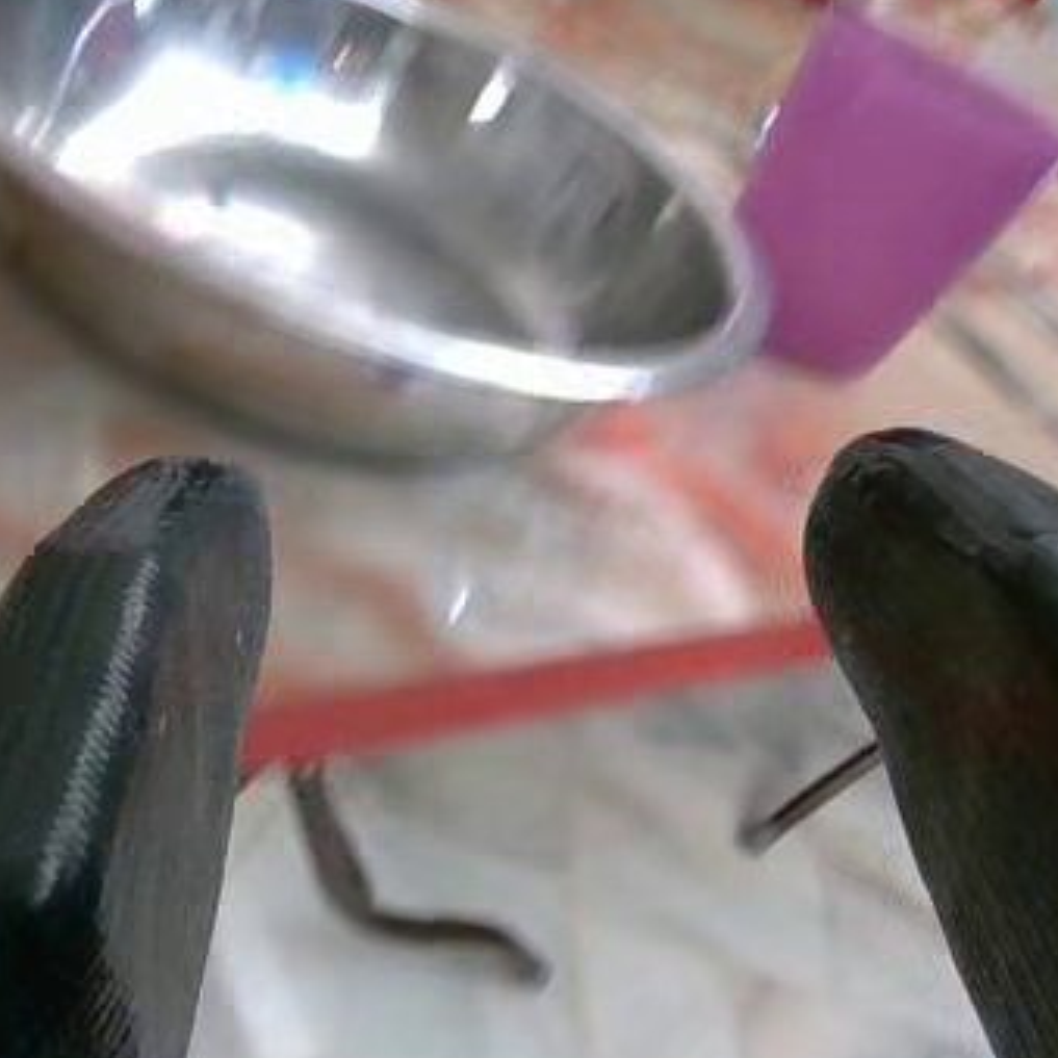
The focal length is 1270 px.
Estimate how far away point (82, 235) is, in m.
0.185
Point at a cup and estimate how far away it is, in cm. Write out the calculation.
Pixel: (887, 188)
Opposite edges: (759, 150), (964, 270)
Size in the image = sqrt((964 - 759)**2 + (270 - 150)**2) = 238 px
Physical size ~ 6.1 cm
Depth = focal length * physical size / size in the image = 1270 * 6.1 / 238 = 32.6 cm
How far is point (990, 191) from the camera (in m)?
0.303
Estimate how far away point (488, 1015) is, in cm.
95.9
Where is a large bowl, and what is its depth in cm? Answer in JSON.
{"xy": [326, 173], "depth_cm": 28.1}
